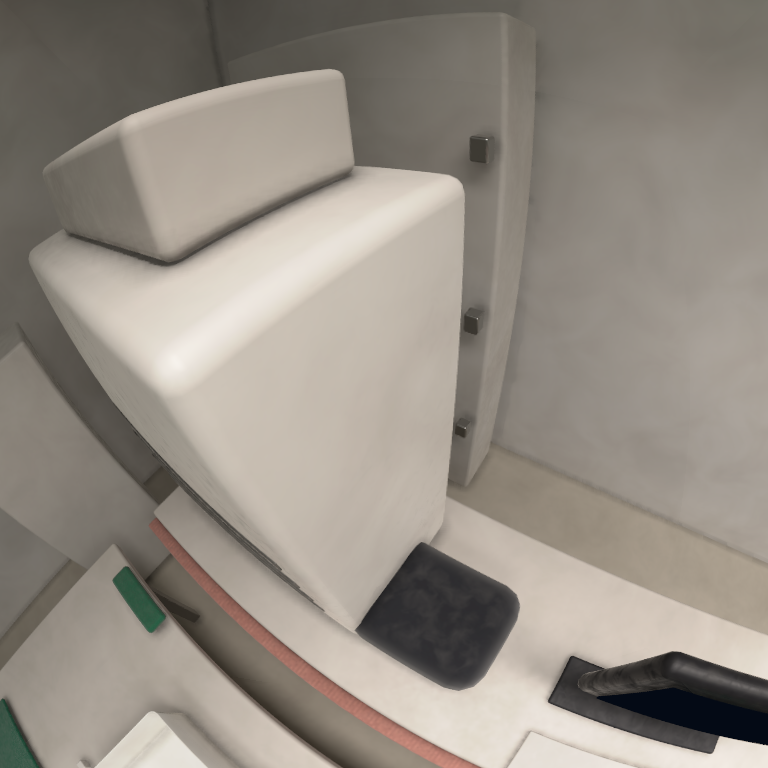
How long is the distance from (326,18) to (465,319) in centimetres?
154.8

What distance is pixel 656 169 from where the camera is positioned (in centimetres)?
98.2

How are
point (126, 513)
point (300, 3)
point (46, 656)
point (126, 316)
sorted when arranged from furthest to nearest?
point (126, 513) > point (300, 3) > point (46, 656) > point (126, 316)

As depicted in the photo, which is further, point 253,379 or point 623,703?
point 623,703

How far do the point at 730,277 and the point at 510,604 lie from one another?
1386 mm

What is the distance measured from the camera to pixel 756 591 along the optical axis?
4.591ft

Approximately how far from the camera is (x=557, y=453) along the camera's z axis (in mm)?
2190

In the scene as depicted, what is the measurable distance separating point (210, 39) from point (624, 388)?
9.973ft

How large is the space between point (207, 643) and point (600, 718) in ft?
6.282

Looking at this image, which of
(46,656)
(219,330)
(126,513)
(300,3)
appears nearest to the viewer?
(219,330)

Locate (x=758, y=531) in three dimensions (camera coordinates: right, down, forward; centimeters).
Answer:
(227.0, 89.4, 145.8)

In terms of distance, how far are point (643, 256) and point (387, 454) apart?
1311 millimetres

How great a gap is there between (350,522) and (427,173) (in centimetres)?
54.8

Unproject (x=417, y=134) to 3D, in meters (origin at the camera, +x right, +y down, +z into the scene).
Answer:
(0.107, -0.800, 1.071)

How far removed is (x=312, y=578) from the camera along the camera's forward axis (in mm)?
569

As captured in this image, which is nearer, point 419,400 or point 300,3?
point 419,400

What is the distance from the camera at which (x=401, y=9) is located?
3.447ft

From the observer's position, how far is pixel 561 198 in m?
1.288

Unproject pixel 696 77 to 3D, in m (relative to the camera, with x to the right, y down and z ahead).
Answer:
(0.999, -0.980, 0.673)

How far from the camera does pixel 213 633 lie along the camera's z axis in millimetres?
1705

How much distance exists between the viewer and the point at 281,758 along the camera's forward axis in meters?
0.750

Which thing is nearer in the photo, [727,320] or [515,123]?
[515,123]

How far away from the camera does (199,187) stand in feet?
1.110
